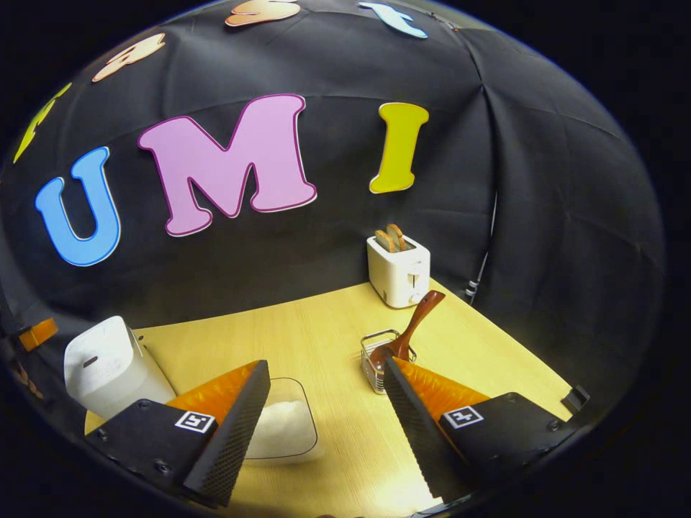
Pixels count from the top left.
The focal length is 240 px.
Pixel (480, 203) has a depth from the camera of 69 cm.
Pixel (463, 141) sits 58 cm from the camera.
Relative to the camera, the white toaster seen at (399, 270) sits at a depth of 56 cm.
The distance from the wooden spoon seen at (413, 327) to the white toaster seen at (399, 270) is 24 cm.
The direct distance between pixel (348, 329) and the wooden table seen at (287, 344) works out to 16 cm.
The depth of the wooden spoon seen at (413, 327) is 35 cm.
